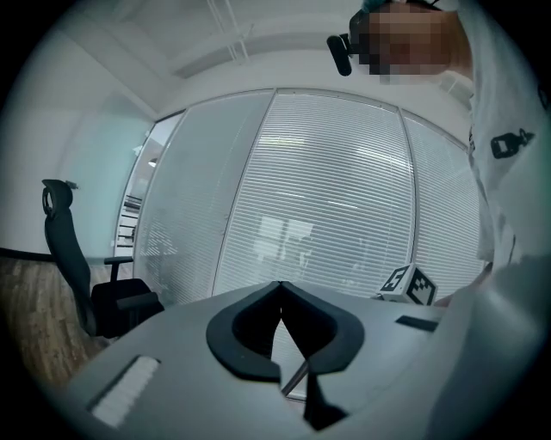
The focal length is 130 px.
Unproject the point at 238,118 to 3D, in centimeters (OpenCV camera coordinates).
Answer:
(-32.2, -86.3, 92.4)

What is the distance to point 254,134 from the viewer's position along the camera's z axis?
0.855 m

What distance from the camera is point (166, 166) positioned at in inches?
40.30

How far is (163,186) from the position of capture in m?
0.979

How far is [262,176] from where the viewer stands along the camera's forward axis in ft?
2.556

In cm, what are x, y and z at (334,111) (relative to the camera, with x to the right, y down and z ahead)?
(43.7, -81.7, 76.8)

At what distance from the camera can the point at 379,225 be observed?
0.600m

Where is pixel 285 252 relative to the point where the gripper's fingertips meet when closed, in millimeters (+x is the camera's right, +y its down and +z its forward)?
(38, 125, 566)

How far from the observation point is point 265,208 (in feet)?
2.427

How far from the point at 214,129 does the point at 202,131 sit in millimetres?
148

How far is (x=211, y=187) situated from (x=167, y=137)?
1213mm

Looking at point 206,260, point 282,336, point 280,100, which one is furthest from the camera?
point 280,100

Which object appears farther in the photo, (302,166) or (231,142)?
(231,142)

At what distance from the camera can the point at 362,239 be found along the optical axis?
608 millimetres

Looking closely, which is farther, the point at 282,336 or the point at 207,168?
the point at 207,168

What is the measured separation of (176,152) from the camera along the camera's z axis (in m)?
1.027

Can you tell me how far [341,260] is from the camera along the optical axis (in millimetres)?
612

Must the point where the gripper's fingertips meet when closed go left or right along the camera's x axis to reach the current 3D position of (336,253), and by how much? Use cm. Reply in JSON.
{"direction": "right", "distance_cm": 29.9}

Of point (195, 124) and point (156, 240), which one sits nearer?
point (156, 240)

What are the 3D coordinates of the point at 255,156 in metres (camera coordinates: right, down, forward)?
(-0.143, -0.417, 0.815)

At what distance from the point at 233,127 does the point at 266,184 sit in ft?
2.086

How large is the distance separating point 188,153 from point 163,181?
38.2 centimetres

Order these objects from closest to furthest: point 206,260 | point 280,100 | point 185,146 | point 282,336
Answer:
1. point 282,336
2. point 206,260
3. point 280,100
4. point 185,146

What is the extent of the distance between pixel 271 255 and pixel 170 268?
850 mm

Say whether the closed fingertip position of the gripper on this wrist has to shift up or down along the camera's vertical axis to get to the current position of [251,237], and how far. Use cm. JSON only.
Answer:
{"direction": "down", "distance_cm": 5.4}

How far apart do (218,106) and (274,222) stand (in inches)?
53.25

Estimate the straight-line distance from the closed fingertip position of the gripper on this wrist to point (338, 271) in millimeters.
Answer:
624
